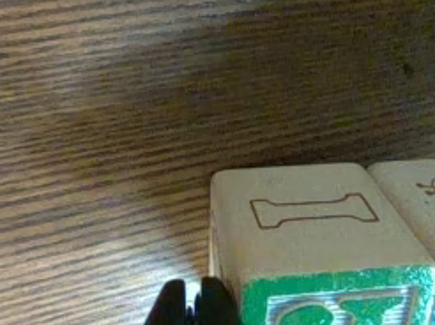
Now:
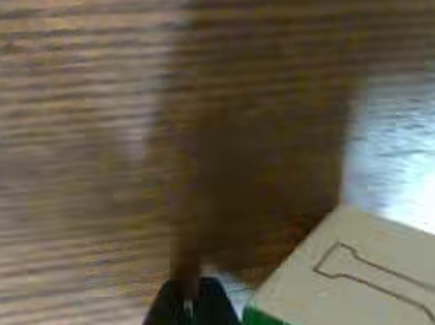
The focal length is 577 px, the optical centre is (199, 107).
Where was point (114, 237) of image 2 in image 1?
out of view
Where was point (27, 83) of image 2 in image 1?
out of view
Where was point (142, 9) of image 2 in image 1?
out of view
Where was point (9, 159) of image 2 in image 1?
out of view
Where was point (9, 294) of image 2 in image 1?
out of view
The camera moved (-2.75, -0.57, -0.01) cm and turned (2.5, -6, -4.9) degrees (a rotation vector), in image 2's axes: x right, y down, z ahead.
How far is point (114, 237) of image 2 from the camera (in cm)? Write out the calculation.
Match in image 1: out of view, so can't triangulate
Depth ≈ 9.3 cm
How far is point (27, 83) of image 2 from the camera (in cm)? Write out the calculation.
Match in image 1: out of view, so can't triangulate
Depth ≈ 8.0 cm
